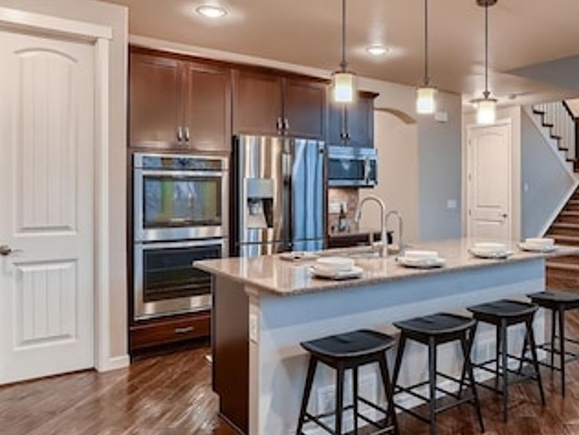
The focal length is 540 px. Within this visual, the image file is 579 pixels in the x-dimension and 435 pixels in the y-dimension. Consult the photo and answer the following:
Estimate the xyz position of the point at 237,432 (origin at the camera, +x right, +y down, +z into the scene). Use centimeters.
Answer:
(-26, 116, 303)

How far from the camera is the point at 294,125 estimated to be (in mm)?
5090

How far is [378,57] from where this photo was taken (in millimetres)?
5088

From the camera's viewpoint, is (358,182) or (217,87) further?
(358,182)

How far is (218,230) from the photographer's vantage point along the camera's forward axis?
15.3 feet

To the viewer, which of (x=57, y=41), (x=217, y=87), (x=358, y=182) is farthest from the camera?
(x=358, y=182)

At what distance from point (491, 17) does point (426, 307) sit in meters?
2.15

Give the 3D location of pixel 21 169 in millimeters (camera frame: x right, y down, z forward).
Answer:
(-1706, -316, 3788)

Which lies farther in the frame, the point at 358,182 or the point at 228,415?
the point at 358,182

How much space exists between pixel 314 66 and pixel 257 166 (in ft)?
4.86

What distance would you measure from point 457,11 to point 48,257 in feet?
10.7

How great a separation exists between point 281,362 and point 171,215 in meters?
2.03

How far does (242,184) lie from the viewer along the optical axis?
4.71m

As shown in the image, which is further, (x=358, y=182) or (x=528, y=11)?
(x=358, y=182)

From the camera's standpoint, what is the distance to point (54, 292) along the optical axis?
3.93 m

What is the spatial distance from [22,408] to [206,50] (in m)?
3.22

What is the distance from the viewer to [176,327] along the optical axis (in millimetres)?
4481

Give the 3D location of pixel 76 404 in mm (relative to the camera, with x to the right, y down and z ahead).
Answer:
(-1247, 1114, 3492)

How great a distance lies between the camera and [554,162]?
8611mm

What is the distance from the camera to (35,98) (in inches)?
151

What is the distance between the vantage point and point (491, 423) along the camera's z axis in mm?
3026

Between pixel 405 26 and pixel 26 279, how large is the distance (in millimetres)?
3211

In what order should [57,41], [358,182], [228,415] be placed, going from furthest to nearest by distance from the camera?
[358,182] → [57,41] → [228,415]
